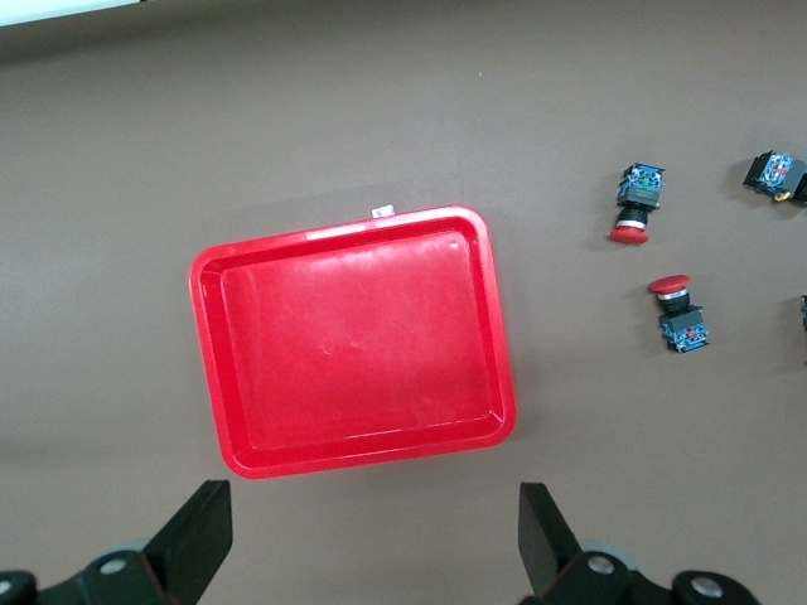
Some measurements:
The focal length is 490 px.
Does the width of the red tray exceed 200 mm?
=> yes
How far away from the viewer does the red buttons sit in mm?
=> roughly 511 mm
